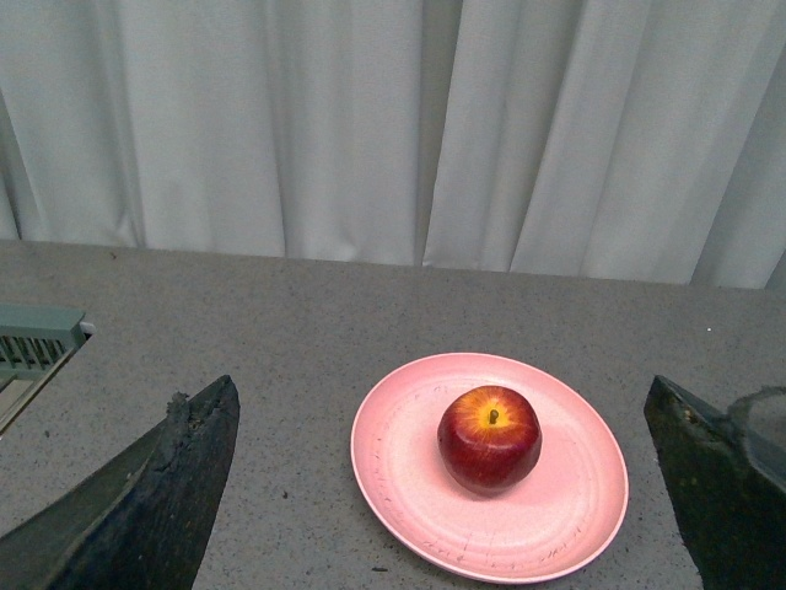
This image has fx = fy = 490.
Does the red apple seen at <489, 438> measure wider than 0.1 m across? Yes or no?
No.
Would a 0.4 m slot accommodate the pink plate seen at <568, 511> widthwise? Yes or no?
Yes.
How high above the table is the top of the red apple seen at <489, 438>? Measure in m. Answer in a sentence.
It reaches 0.078 m.
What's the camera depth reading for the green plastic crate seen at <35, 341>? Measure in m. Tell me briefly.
Close to 0.567 m.
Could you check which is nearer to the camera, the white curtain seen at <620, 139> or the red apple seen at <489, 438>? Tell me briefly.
Closer: the red apple
